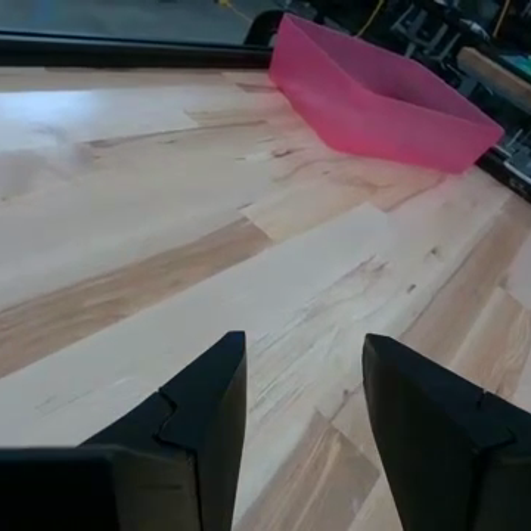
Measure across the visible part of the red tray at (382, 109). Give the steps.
Actual size ≈ 27.1 cm
Edge pixels: (271, 64), (487, 149)
Size in pixels = √((487 - 271)² + (149 - 64)²) = 232 px
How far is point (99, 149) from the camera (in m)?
0.31
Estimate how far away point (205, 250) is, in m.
0.28
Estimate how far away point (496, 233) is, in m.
0.50
